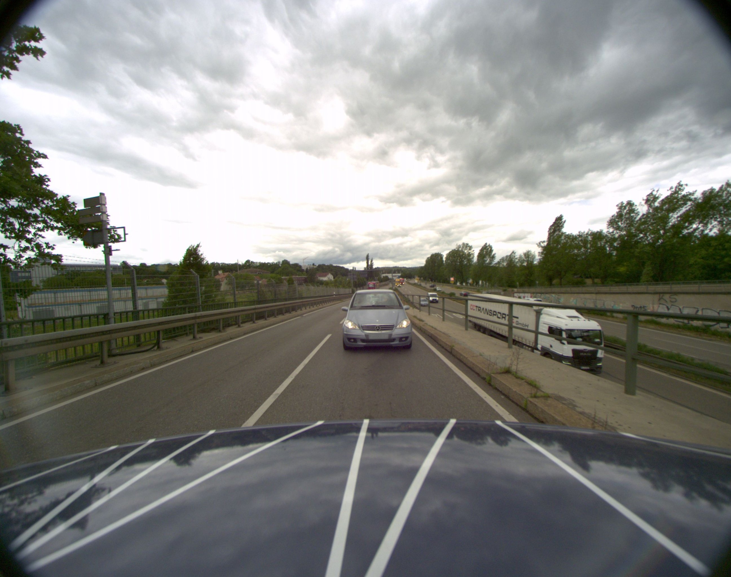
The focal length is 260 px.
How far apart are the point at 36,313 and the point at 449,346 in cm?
851

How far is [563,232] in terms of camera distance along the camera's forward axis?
59.2 metres

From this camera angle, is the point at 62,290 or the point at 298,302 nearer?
the point at 62,290

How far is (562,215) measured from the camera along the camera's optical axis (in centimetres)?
6791

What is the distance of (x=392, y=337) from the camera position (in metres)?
6.13

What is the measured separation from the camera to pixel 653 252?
140 ft

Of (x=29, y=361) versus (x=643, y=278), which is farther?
(x=643, y=278)

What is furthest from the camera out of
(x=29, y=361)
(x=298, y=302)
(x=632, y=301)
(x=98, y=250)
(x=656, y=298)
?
(x=632, y=301)

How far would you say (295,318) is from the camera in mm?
15908

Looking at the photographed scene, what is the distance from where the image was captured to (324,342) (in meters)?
8.26

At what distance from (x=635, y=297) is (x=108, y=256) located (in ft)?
162

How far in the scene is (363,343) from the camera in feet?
20.4

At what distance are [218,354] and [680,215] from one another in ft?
203

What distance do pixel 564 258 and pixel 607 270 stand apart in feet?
49.0

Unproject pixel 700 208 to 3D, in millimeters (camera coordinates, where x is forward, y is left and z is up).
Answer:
(38946, -50651, 12559)

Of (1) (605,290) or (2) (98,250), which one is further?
(1) (605,290)

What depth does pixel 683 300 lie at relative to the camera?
2824 cm

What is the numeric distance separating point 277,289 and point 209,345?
9.80m

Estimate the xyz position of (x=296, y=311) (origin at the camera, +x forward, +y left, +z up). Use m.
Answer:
(19.73, 5.44, -1.55)

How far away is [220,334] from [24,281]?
485cm

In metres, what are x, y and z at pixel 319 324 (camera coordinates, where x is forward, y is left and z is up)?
(12.82, 2.35, -1.66)

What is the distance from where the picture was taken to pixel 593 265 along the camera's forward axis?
49.7m

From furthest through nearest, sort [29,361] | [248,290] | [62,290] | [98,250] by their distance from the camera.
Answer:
[248,290] > [98,250] > [62,290] > [29,361]
